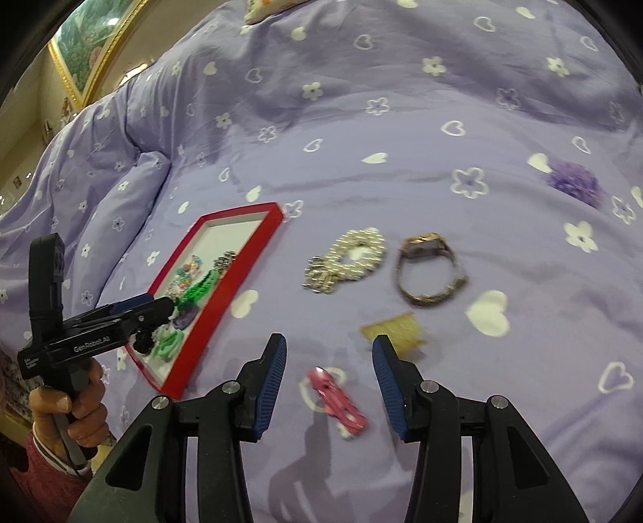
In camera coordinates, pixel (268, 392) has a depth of 8.4 cm.
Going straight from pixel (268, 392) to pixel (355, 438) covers 9.9 cm.
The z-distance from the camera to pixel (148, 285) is 41.3 cm.
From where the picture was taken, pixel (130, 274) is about 48.2 cm away.
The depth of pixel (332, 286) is 23.5 cm.
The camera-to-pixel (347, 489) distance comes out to 11.7 cm.
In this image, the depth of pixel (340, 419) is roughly 14.9 cm.
